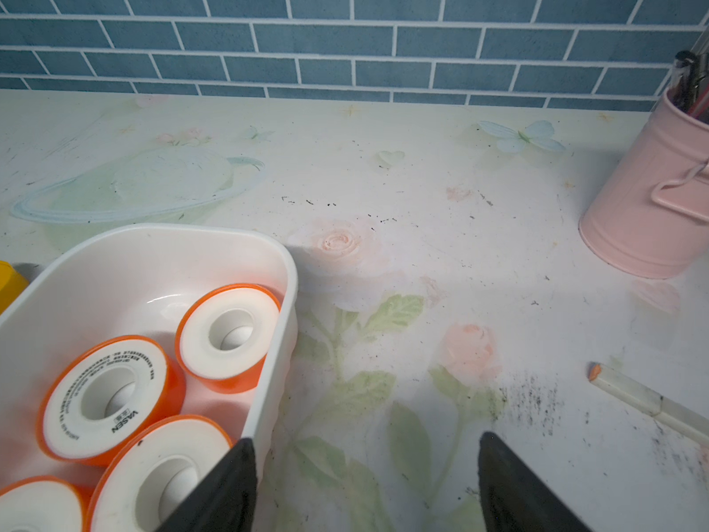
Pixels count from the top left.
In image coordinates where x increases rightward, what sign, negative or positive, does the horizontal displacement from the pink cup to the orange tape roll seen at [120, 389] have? negative
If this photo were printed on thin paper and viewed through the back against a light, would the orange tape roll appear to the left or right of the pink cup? right
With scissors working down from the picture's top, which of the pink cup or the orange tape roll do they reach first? the pink cup
